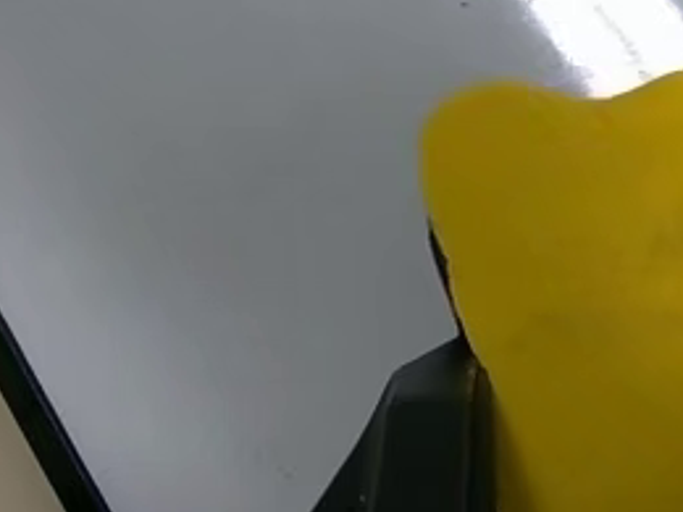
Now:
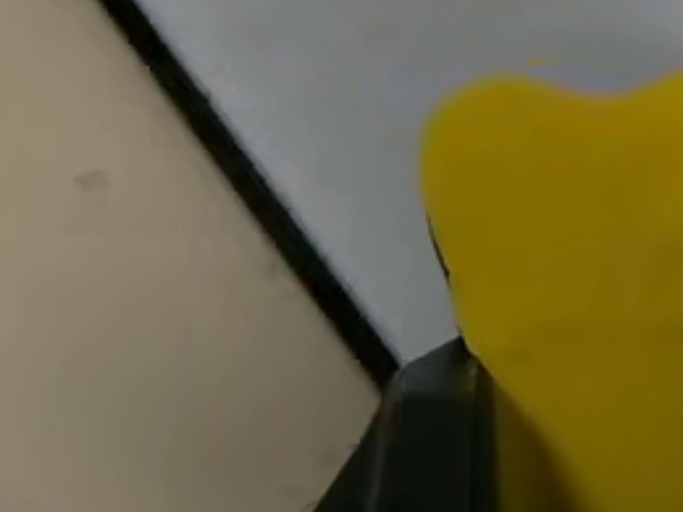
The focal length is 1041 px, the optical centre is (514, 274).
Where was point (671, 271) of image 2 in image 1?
moved
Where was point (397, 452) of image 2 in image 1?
on the gripper
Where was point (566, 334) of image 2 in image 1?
moved
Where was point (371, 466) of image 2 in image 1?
on the gripper
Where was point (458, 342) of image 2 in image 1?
on the gripper
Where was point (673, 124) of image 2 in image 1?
moved
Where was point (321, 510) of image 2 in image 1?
on the gripper
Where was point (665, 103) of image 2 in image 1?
moved
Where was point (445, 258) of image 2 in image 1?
moved
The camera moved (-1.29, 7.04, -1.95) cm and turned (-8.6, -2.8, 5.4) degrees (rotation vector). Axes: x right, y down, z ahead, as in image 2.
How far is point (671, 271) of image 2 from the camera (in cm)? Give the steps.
Same point in image 1: it moved, so can't triangulate
Estimated depth ≈ 9.1 cm
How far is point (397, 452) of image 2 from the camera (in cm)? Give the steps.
Same point in image 1: it moves with the camera, so can't triangulate
Estimated depth ≈ 7.6 cm
